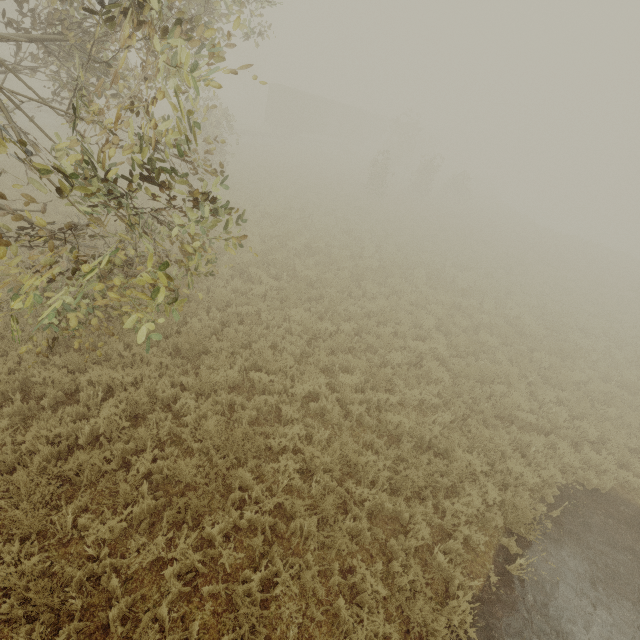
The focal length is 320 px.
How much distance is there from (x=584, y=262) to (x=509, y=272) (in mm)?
11847

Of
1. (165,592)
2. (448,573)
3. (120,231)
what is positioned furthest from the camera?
(120,231)

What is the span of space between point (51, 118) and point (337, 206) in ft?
60.3

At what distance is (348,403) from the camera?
7.32 m

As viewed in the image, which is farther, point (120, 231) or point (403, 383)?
point (403, 383)

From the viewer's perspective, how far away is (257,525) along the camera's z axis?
202 inches

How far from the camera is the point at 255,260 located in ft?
38.3

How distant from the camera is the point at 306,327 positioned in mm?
9180

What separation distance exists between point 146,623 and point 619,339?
59.5 feet

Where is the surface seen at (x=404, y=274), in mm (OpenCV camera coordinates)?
(3946, -2125, 14945)

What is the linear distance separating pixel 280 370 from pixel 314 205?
44.9 feet

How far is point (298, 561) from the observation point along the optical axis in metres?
4.66

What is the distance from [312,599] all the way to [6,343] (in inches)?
288

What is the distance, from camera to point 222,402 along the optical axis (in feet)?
21.9

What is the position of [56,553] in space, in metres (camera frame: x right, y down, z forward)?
(-3.54, 3.14, 4.30)

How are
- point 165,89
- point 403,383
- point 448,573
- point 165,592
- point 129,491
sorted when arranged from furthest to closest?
point 403,383 → point 448,573 → point 129,491 → point 165,592 → point 165,89

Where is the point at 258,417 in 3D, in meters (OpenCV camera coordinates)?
(-1.31, 2.08, 6.81)

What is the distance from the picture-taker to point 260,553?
4.88 m

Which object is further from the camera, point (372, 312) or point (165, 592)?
point (372, 312)

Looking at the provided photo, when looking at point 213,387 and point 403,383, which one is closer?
point 213,387

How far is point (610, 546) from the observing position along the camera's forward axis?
6488 mm

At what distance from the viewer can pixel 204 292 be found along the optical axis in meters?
9.51
